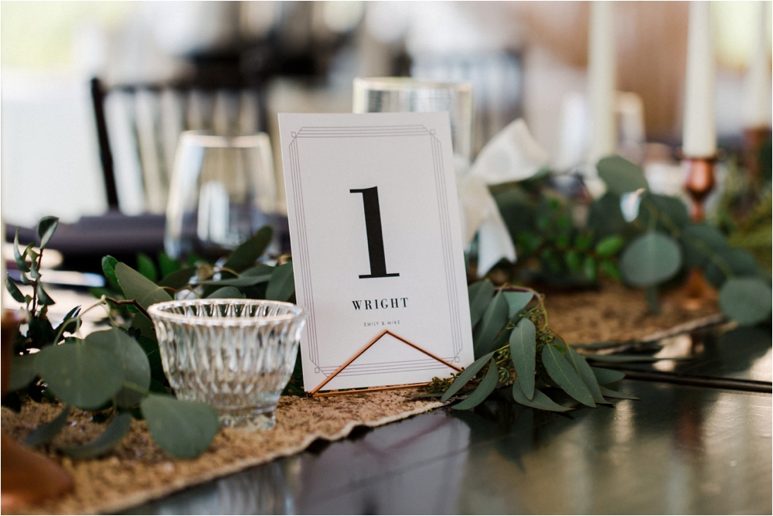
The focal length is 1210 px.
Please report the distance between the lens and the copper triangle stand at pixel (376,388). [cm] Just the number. 65.2
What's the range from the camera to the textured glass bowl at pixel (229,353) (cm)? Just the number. 55.2
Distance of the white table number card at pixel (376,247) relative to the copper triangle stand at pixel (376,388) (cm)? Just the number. 7.7
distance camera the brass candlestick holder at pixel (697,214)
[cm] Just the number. 103.8
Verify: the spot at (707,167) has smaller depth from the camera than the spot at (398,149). no
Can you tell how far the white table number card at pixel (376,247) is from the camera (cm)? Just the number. 65.8
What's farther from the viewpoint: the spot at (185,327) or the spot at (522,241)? spot at (522,241)
